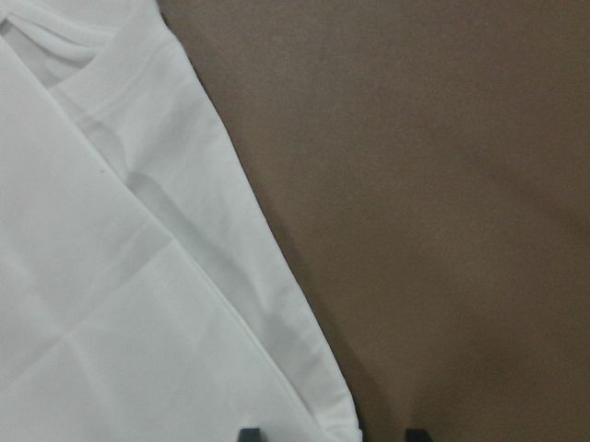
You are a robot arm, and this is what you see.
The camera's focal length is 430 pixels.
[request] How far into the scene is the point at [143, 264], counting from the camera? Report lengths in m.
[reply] About 0.180 m.
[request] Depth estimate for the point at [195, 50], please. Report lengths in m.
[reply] 0.187 m.
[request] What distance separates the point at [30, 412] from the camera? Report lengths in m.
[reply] Looks like 0.184 m.
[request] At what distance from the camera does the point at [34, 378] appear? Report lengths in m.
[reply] 0.185 m, roughly.
